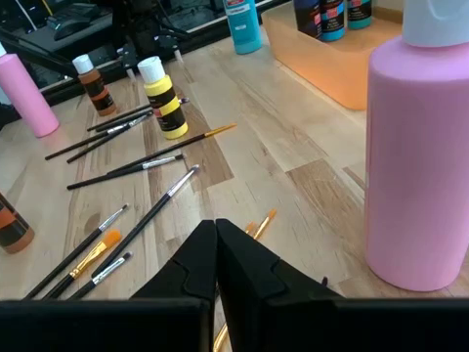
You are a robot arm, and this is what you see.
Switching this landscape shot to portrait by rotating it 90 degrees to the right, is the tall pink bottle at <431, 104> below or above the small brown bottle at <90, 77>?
Below
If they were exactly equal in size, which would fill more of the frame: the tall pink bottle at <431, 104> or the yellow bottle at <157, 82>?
The tall pink bottle
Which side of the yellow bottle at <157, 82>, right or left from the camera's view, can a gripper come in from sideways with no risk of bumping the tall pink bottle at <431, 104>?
Left
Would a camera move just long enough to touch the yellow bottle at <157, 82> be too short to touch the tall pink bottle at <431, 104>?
No
